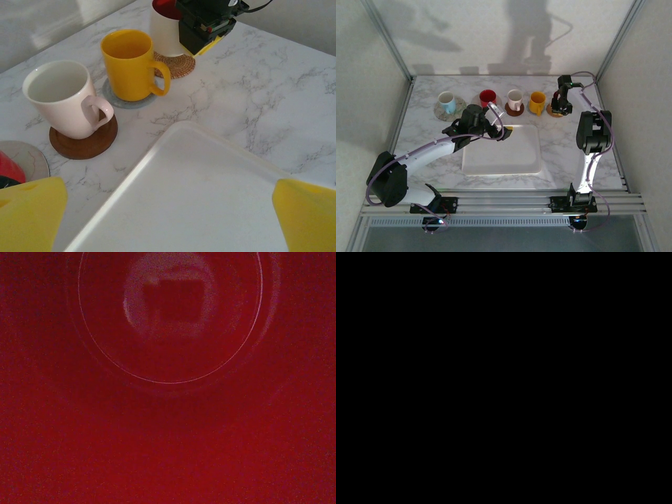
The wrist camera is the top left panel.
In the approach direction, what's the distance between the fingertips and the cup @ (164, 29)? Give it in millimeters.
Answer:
313
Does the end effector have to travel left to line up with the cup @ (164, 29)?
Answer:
Yes.
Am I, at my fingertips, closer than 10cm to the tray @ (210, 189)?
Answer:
No.
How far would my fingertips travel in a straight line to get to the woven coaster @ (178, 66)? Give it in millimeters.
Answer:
379
